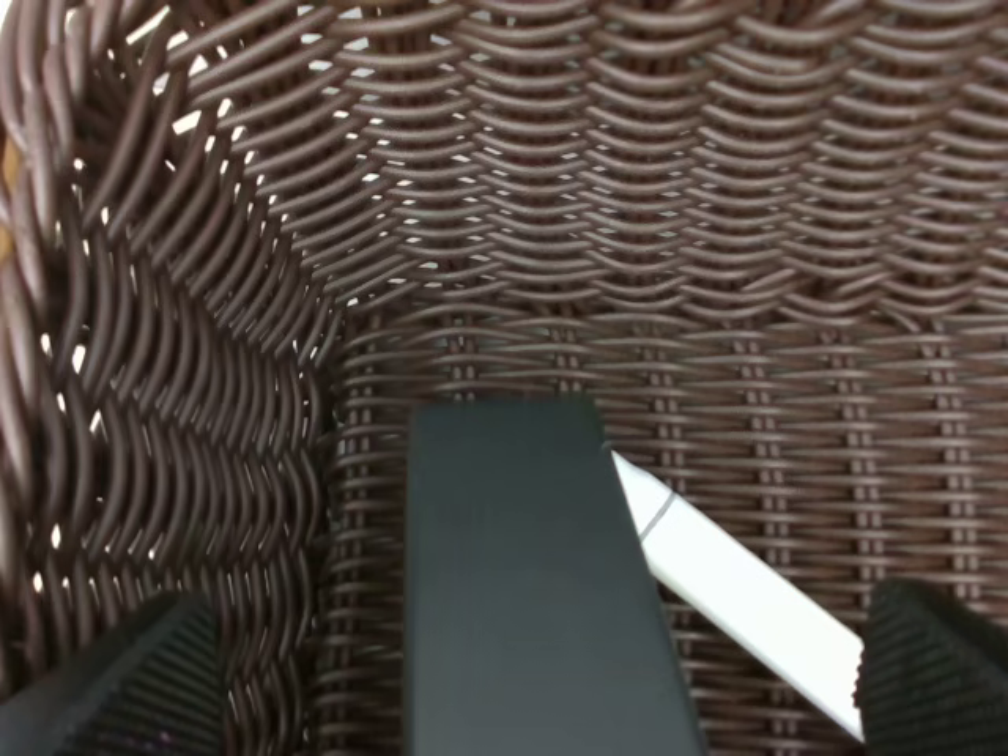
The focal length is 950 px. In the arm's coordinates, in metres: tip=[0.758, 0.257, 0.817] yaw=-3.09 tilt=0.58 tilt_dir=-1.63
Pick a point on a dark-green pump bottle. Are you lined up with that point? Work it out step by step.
Dark-green pump bottle: at (528, 567)
Spot straight below the gripper: (538, 617)
Gap right in the picture ≈ -0.001 m
Gap up in the picture ≈ 0.006 m
Picture right, in the arm's axes = (cos(yaw), sin(yaw)) = (cos(-3.09), sin(-3.09)) = (-0.999, -0.052)
Picture up, in the arm's axes = (-sin(yaw), cos(yaw)) = (0.052, -0.999)
Move = gap right × picture right + gap up × picture up = -0.001 × (-0.999, -0.052) + 0.006 × (0.052, -0.999) = (0.001, -0.006) m
Goal = tip + move = (0.758, 0.257) + (0.001, -0.006) = (0.759, 0.251) m
Distance to move = √(0.001² + (-0.006)²) = 0.006 m
Lined up (within 0.02 m)? 0.006 < 0.02, so yes
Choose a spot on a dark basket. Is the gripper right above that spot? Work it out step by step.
Dark basket: at (632, 189)
Spot straight below the gripper: (538, 617)
Gap right in the picture ≈ 0.024 m
Gap up in the picture ≈ 0.078 m
Picture right, in the arm's axes = (cos(yaw), sin(yaw)) = (cos(-3.09), sin(-3.09)) = (-0.999, -0.052)
Picture up, in the arm's axes = (-sin(yaw), cos(yaw)) = (0.052, -0.999)
Move = gap right × picture right + gap up × picture up = 0.024 × (-0.999, -0.052) + 0.078 × (0.052, -0.999) = (-0.020, -0.079) m
Goal = tip + move = (0.758, 0.257) + (-0.020, -0.079) = (0.738, 0.178) m
Distance to move = √((-0.020)² + (-0.079)²) = 0.081 m
Lined up (within 0.02 m)? 0.081 ≥ 0.02, so no
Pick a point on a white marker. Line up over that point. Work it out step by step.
White marker: at (742, 591)
Spot straight below the gripper: (538, 617)
Gap right in the picture ≈ 0.046 m
Gap up in the picture ≈ 0.001 m
Picture right, in the arm's axes = (cos(yaw), sin(yaw)) = (cos(-3.09), sin(-3.09)) = (-0.999, -0.052)
Picture up, in the arm's axes = (-sin(yaw), cos(yaw)) = (0.052, -0.999)
Move = gap right × picture right + gap up × picture up = 0.046 × (-0.999, -0.052) + 0.001 × (0.052, -0.999) = (-0.046, -0.003) m
Goal = tip + move = (0.758, 0.257) + (-0.046, -0.003) = (0.712, 0.254) m
Distance to move = √((-0.046)² + (-0.003)²) = 0.046 m
Lined up to begin with (within 0.02 m)? 0.046 ≥ 0.02, so no
